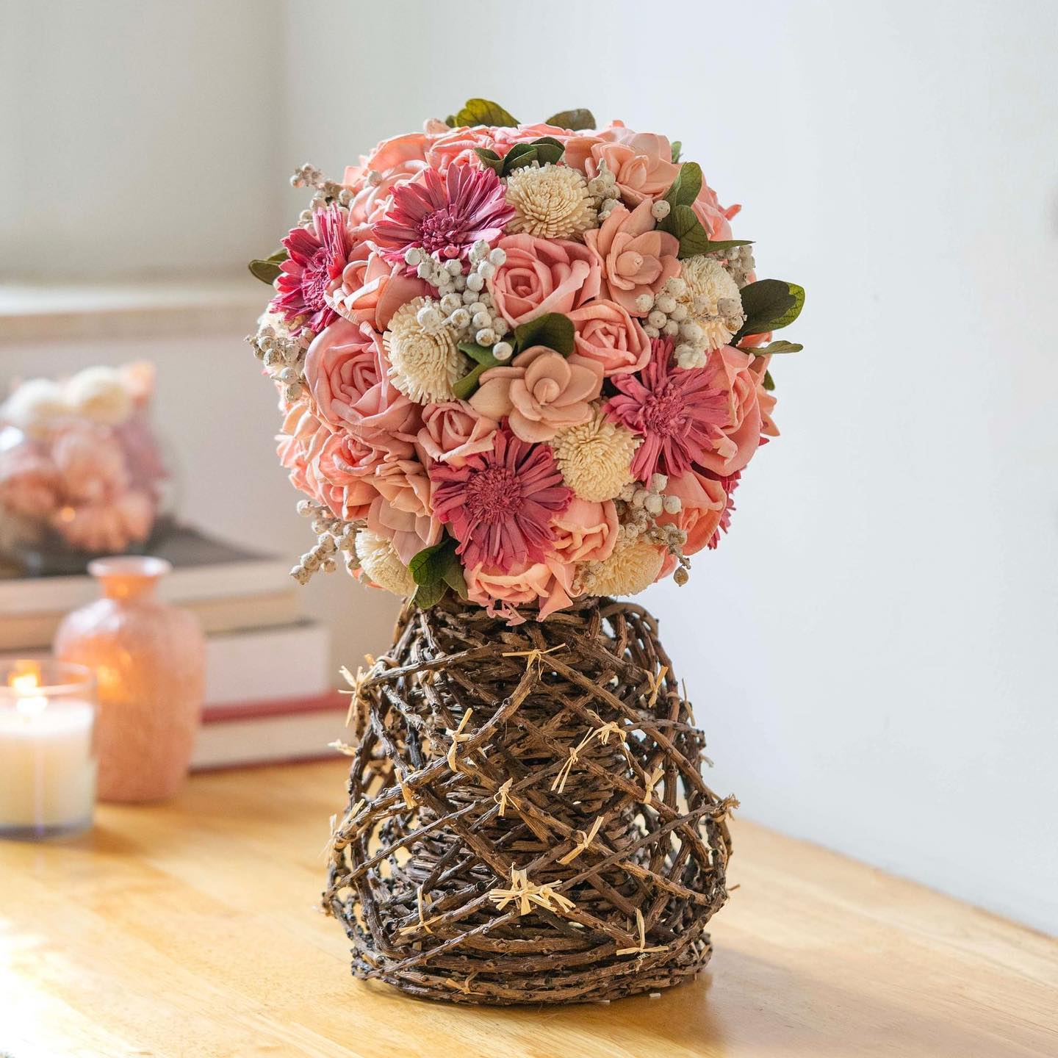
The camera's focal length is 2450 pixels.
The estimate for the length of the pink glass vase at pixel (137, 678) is 159 mm.
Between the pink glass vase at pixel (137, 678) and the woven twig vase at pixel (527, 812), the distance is 481 mm.
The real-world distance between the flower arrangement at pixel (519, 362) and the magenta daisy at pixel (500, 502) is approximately 65 mm.
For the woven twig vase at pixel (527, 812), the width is 195 mm.
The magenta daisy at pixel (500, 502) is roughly 62 mm across.
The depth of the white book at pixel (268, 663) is 1703 mm.
